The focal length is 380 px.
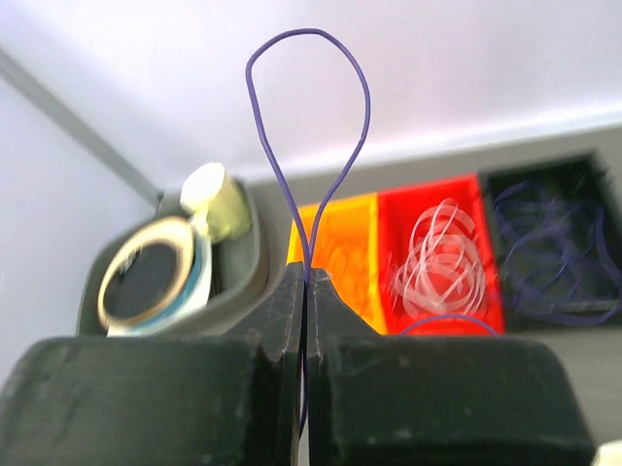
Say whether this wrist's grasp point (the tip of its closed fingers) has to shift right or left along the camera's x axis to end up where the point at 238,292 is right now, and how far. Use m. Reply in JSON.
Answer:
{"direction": "left", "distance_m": 0.100}

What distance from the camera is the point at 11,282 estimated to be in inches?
24.72

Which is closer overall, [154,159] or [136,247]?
[136,247]

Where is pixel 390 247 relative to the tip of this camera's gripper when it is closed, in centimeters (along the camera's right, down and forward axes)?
(9.7, 0.0, 31.4)

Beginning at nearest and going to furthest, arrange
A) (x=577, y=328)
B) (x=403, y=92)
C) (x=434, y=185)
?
(x=577, y=328) < (x=434, y=185) < (x=403, y=92)

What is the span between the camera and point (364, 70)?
21.18 inches

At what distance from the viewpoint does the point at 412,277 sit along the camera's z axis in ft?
1.543

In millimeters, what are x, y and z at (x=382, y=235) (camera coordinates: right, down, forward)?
(85, 4, 462)

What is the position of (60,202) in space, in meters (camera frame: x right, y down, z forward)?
(-0.474, -0.057, 0.709)

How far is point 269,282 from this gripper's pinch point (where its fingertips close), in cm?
43.9

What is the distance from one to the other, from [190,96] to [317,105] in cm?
21.7

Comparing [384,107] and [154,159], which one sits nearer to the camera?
[384,107]

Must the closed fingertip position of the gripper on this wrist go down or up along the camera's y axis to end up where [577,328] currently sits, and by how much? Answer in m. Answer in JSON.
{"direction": "down", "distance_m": 0.080}

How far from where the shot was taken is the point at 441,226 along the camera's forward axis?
1.604 ft

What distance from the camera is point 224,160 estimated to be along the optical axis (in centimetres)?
76.3

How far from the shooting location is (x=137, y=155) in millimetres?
802

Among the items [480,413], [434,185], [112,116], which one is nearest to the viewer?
[480,413]

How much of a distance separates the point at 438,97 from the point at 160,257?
49.9 centimetres

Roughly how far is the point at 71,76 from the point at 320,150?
448 millimetres

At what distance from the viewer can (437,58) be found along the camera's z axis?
50.3 cm

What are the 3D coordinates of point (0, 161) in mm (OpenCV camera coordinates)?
(-519, -118, 626)

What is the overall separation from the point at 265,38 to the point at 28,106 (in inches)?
18.29

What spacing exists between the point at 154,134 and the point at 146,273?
286mm

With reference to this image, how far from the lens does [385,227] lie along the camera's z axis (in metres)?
0.469

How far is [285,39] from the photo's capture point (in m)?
0.521

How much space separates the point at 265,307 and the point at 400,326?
35.7 centimetres

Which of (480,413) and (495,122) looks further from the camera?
(495,122)
